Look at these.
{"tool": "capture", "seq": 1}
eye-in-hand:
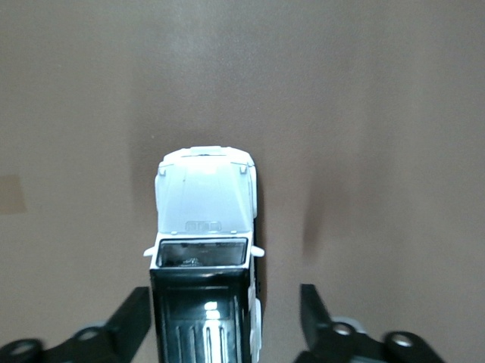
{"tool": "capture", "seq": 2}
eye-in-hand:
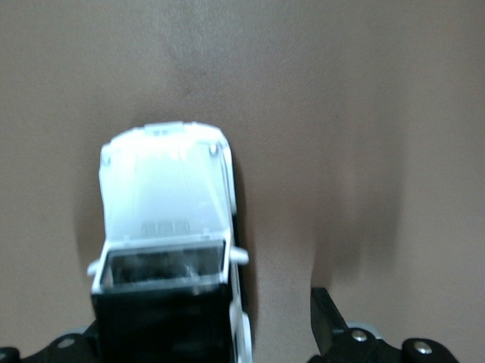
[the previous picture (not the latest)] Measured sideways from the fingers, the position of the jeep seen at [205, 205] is 8 millimetres to the left.
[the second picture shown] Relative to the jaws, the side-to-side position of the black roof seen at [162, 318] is 19 millimetres to the left.
